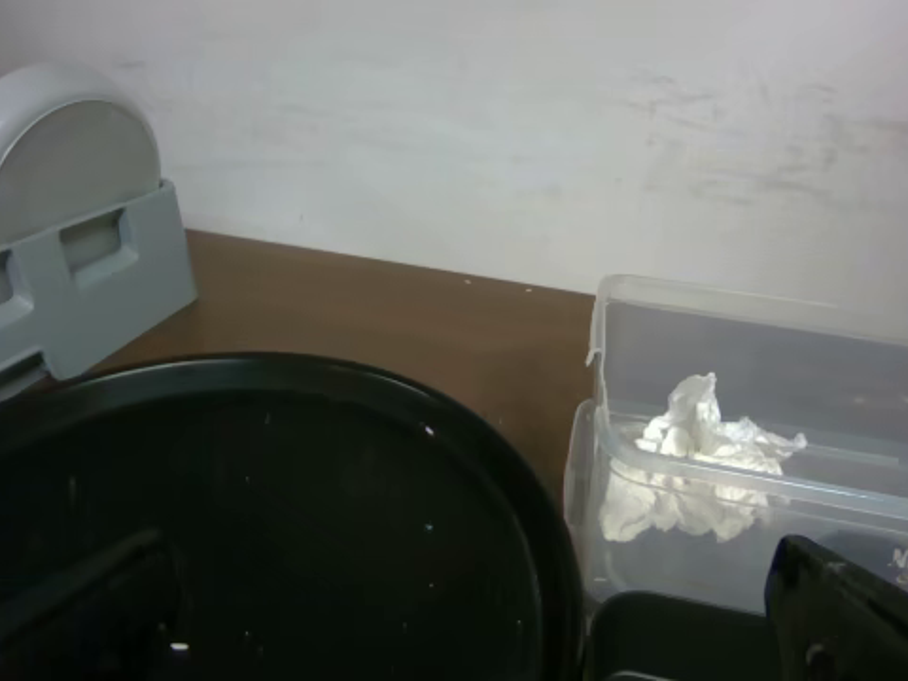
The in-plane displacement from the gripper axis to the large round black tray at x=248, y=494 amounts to 12.3 cm left and 14.7 cm down.
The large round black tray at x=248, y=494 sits 27.6 cm from the gripper's fingertips.
